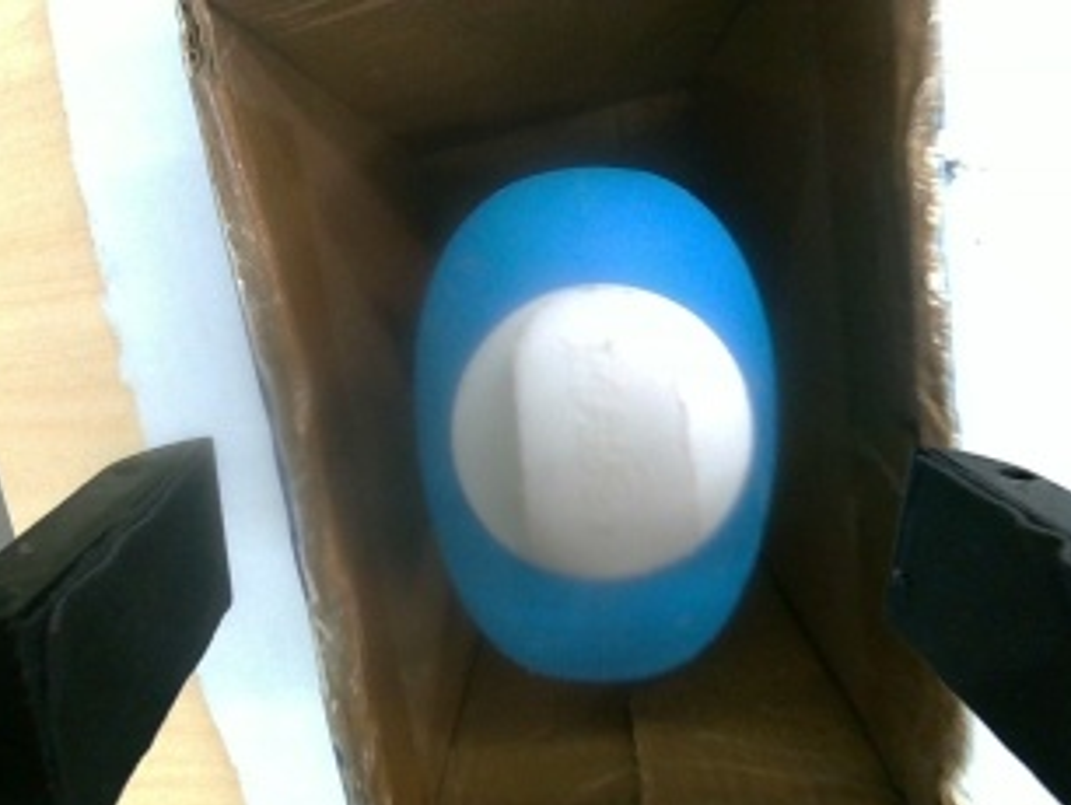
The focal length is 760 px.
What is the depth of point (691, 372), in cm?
8.0
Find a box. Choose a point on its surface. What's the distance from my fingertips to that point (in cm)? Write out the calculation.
Where the fingertips would meet: at (545, 464), depth ≈ 11.2 cm
Box: at (379, 106), depth ≈ 18.2 cm
Forward = object depth − fingertip depth = 18.2 − 11.2 = 7.0 cm
Right of the fingertips ≈ -3.3 cm
Down from the fingertips ≈ -8.2 cm
Distance = √(forward² + right² + down²) = √(7.0² + (-3.3)² + (-8.2)²) = 11.3 cm
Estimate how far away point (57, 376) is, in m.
0.319
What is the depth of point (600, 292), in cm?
8.1
